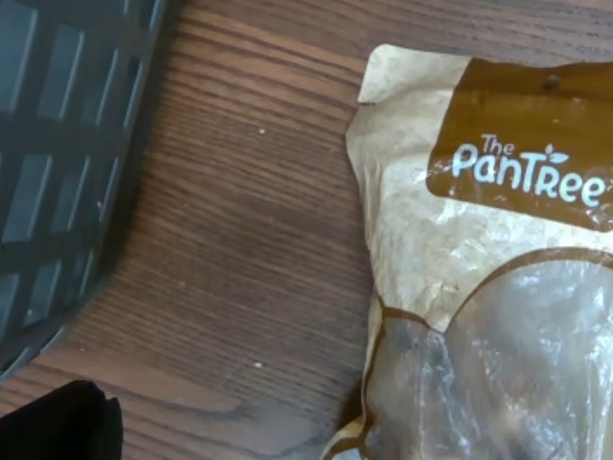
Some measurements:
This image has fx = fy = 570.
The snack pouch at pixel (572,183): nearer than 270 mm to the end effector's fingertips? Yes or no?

yes

